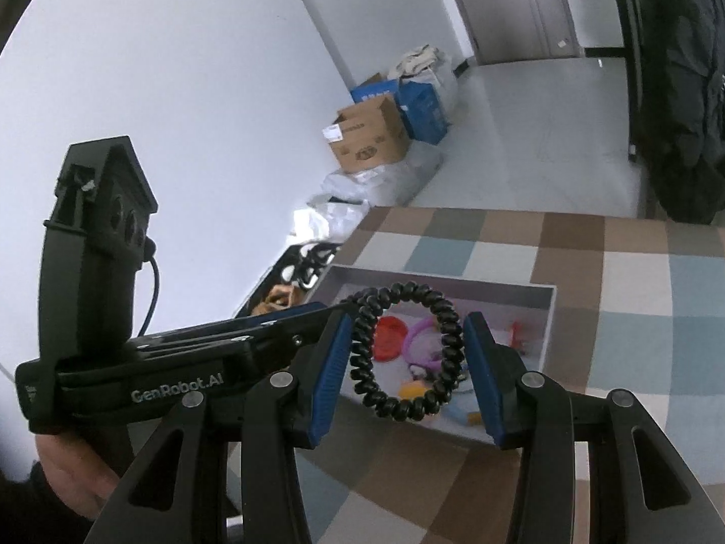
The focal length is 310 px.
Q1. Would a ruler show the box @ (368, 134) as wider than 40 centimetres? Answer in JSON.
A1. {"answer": false}

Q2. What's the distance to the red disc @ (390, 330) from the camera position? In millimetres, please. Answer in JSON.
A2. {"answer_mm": 255}

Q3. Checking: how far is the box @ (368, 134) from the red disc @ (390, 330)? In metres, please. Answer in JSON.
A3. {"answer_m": 0.954}

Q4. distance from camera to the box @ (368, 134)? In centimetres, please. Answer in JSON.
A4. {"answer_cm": 108.4}

